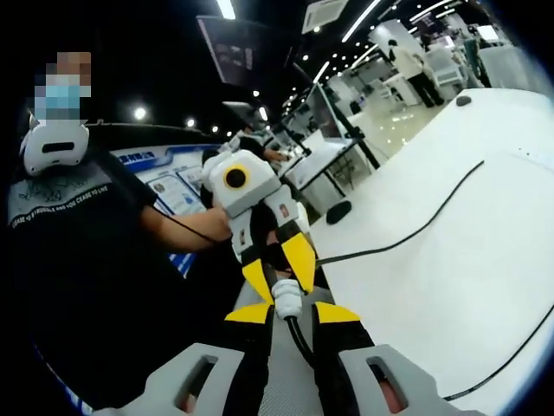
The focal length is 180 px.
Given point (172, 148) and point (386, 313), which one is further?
point (172, 148)

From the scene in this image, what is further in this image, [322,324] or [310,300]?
[310,300]

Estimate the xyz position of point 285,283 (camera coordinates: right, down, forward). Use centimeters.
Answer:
(0.0, 4.8, 12.4)

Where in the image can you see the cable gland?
(287, 299)

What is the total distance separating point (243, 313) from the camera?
0.086m

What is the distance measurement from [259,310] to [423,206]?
1.372 ft

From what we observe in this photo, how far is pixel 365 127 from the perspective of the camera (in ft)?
5.851

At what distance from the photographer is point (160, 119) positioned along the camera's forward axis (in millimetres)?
2050

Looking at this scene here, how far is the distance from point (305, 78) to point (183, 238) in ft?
2.276

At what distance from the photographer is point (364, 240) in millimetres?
414

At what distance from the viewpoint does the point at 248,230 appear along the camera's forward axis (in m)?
0.191

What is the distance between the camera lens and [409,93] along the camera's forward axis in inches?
95.39

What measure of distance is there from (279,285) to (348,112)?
194.74 inches

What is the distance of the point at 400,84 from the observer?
2.455 meters

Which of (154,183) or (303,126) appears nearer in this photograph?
(154,183)

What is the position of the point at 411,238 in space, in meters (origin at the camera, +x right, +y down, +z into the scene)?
(0.258, 0.047, 0.308)

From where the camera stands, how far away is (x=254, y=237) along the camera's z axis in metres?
0.192

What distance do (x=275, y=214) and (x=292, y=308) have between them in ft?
0.345
